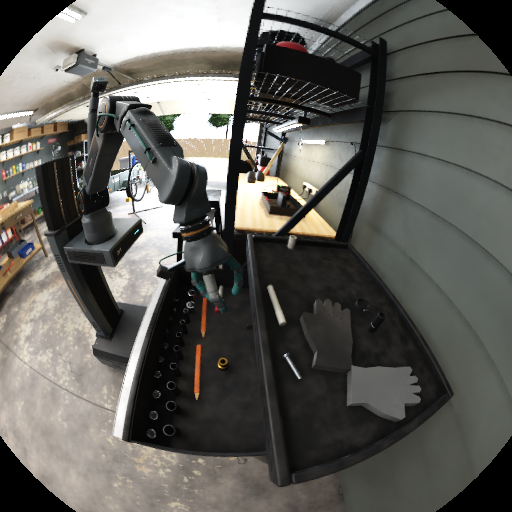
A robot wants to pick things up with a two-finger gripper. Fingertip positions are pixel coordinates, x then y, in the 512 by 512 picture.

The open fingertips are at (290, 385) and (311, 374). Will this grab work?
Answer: No

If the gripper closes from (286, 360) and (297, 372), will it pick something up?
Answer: No

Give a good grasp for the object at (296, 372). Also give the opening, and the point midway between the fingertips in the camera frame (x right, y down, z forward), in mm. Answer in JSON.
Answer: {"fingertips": [[280, 371], [301, 360]], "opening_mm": 52, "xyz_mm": [71, 220, 328]}

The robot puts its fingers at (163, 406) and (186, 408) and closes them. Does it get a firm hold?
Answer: Yes

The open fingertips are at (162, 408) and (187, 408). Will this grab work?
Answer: Yes

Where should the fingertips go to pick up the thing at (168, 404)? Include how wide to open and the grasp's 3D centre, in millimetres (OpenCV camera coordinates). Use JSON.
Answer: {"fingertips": [[169, 414], [180, 401]], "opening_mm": 47, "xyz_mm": [-193, 362, 315]}

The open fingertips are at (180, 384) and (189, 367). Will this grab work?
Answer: No

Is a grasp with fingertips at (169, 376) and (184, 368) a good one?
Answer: Yes

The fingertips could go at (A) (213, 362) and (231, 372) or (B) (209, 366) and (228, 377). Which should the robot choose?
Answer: A

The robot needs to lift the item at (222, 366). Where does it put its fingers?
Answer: [[214, 366], [232, 366]]

